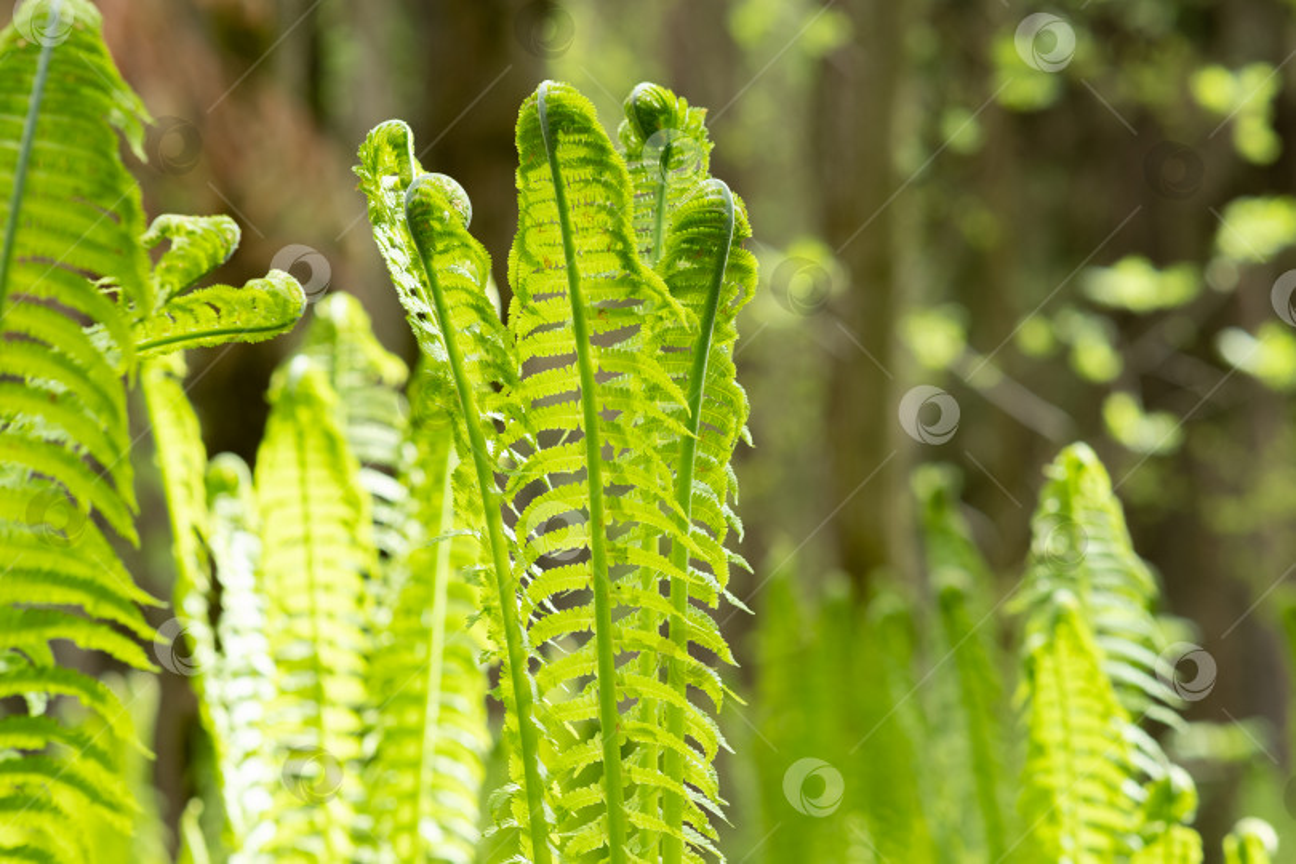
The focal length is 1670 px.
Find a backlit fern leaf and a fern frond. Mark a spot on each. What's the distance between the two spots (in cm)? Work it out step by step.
Backlit fern leaf: at (661, 160), depth ≈ 81.8 cm
Fern frond: at (237, 658), depth ≈ 99.3 cm
Offset across the image ≈ 36.6 cm
Depth offset = 99.3 - 81.8 = 17.5 cm
Straight-line distance = sqrt(offset across the image^2 + depth offset^2) = sqrt(36.6^2 + 17.5^2) = 40.6 cm
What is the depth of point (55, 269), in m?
0.76
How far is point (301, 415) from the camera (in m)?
1.02
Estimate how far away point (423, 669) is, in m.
1.02
